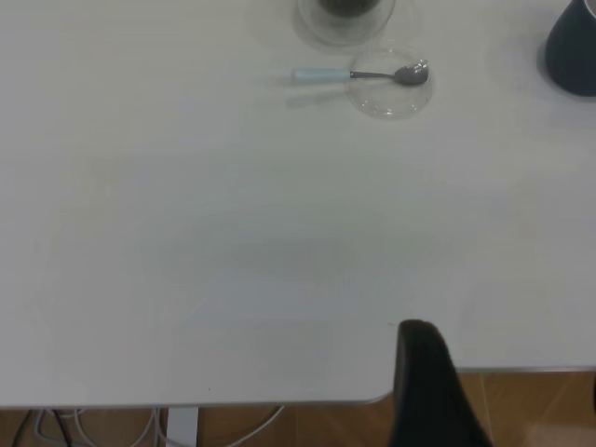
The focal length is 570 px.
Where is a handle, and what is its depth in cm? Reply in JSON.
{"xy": [301, 74], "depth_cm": 57.8}
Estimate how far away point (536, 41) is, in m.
0.609
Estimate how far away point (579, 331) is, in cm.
47.0
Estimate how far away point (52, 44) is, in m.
0.585
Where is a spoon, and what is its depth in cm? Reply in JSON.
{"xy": [413, 74], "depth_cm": 58.0}
